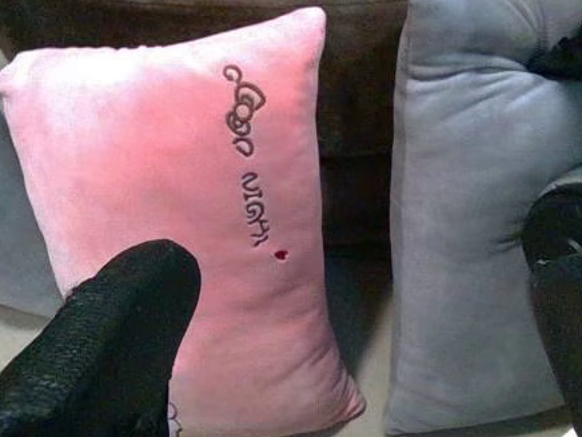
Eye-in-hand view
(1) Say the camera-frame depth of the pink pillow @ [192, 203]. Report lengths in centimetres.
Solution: 39.9 centimetres
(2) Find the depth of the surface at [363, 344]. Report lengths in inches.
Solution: 24.7 inches
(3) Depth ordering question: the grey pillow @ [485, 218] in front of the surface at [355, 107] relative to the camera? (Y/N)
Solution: Y
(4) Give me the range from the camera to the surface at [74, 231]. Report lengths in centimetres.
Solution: 43.9 centimetres
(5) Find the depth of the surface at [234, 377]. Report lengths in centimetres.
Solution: 46.7 centimetres
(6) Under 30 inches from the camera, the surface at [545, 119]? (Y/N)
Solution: Y
